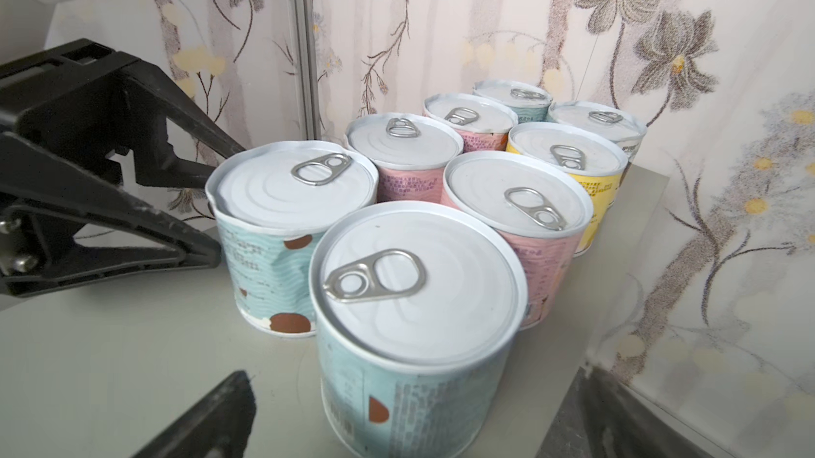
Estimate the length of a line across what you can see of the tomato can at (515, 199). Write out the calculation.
Real size ~ 7.8 cm
Edge pixels: (485, 151), (563, 275)
Apparent size = sqrt((563 - 485)**2 + (275 - 151)**2) = 146 px
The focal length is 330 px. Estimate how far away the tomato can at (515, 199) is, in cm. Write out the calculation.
Distance = focal length * real size / apparent size = 330 * 7.8 / 146 = 17.6 cm
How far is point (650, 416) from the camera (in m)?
0.076
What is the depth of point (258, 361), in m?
0.147
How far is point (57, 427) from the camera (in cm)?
12.0
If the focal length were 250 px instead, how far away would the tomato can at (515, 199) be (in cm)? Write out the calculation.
Distance = focal length * real size / apparent size = 250 * 7.8 / 146 = 13.4 cm
